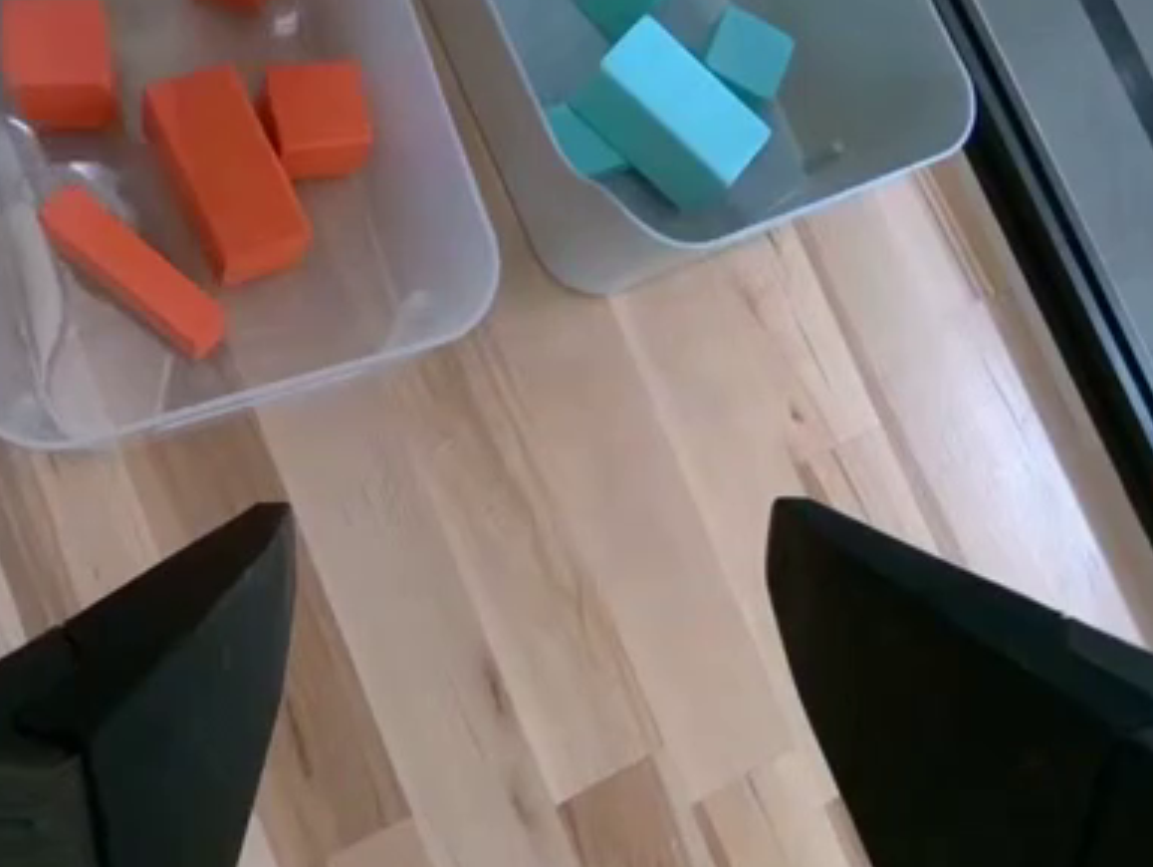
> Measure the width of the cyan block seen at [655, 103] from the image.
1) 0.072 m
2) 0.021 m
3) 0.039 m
3
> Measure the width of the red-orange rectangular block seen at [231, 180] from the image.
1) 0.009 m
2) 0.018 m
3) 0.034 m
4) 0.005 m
3
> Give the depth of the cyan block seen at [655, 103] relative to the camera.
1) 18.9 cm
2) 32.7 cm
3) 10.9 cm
2
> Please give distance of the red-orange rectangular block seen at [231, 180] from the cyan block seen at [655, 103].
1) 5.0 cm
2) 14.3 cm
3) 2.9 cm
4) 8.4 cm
2
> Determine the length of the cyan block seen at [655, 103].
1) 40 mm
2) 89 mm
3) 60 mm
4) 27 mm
3
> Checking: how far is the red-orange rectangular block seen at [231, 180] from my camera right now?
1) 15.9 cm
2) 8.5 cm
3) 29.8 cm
3
